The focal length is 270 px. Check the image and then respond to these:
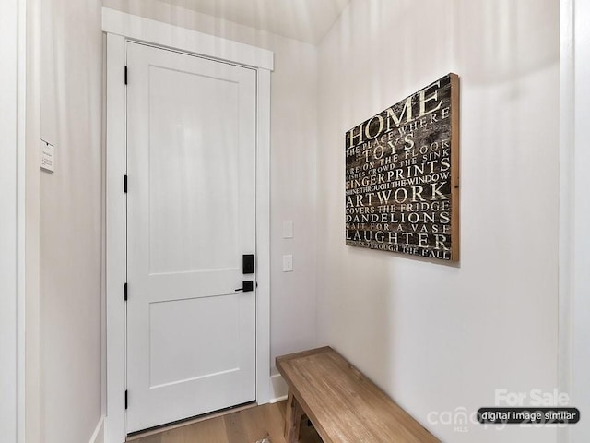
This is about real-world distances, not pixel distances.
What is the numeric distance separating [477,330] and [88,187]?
190 centimetres

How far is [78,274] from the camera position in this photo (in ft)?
4.38

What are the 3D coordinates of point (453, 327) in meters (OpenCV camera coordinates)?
(0.62, 0.41, 1.07)

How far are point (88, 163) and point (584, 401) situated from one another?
2.02 m

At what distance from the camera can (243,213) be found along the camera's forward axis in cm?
195

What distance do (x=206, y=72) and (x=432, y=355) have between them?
2086 millimetres

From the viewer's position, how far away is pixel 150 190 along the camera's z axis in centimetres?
174

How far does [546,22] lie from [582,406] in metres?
0.99

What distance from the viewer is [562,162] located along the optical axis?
0.58 m

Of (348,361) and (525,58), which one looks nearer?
(525,58)

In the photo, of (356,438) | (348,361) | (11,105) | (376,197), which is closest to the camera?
(11,105)

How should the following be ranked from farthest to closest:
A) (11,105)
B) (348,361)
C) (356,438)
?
(348,361) > (356,438) > (11,105)

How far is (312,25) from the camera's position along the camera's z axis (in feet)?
6.44

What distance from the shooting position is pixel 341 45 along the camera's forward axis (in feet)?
6.08

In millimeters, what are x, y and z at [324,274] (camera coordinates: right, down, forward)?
(222, 405, 2098)

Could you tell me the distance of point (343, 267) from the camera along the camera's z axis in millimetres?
1844

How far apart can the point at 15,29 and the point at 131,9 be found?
1.21m

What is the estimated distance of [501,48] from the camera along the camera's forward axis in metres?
0.90

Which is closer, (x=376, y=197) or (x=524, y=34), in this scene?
(x=524, y=34)

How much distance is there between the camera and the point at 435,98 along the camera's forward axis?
1.10 meters

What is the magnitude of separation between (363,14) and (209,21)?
102cm

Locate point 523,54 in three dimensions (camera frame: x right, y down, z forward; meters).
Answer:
(0.70, -0.51, 0.85)

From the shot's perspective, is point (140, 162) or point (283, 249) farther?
point (283, 249)
